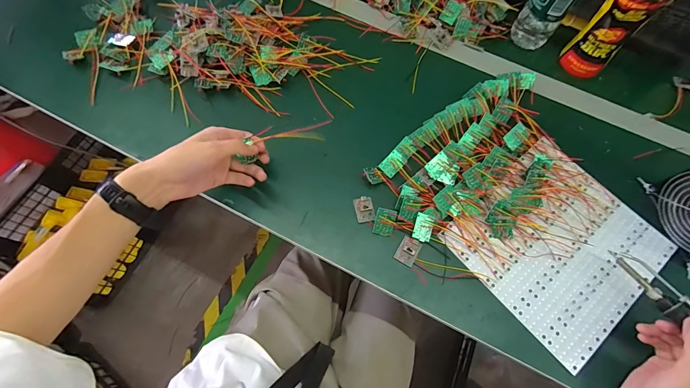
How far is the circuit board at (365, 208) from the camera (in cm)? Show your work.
Edges: (361, 196), (367, 222)
Real size ≈ 3.7 cm
Size in pixels = sqrt((367 - 361)^2 + (222 - 196)^2) = 27 px
Focal length ≈ 340 px
Distance = focal length * real size / size in pixels = 340 * 3.7 / 27 = 46.6 cm
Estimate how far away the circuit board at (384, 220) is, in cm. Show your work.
Edges: (388, 209), (381, 236)
Real size ≈ 3.8 cm
Size in pixels = sqrt((388 - 381)^2 + (236 - 209)^2) = 28 px
Distance = focal length * real size / size in pixels = 340 * 3.8 / 28 = 46.1 cm
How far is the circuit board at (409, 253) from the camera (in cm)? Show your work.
Edges: (414, 239), (401, 263)
Real size ≈ 3.6 cm
Size in pixels = sqrt((414 - 401)^2 + (263 - 239)^2) = 27 px
Distance = focal length * real size / size in pixels = 340 * 3.6 / 27 = 45.3 cm
